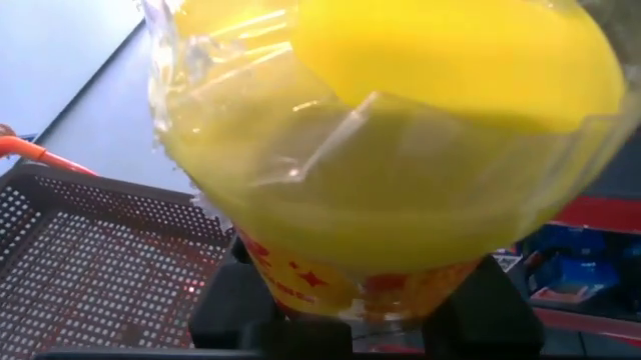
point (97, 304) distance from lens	437 millimetres.
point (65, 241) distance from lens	487 millimetres.
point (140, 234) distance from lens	495 millimetres.
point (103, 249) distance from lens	481 millimetres.
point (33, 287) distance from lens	448 millimetres.
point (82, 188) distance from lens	472 millimetres.
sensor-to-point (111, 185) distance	465 millimetres.
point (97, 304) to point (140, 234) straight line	108 millimetres.
